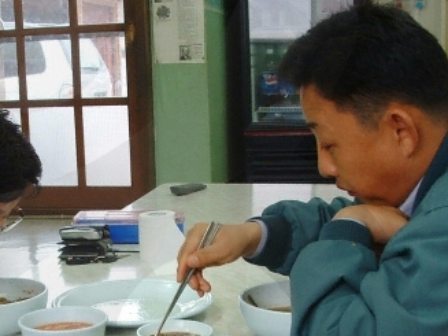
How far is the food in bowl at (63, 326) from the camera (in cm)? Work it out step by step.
Edge pixels: (35, 328), (92, 324)
Real size parallel to the image plane ≈ 9.5 cm
Size in pixels = √((92 − 35)² + (328 − 324)²) = 57 px
Focal length ≈ 740 px
Distance from the camera = focal length × real size / size in pixels = 740 × 9.5 / 57 = 123.3 cm
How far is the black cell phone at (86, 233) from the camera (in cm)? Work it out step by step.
Edge pixels: (59, 233), (109, 233)
Real size parallel to the image plane ≈ 12.8 cm
Size in pixels = 109 − 59 = 50 px
Distance from the camera = focal length × real size / size in pixels = 740 × 12.8 / 50 = 189.4 cm
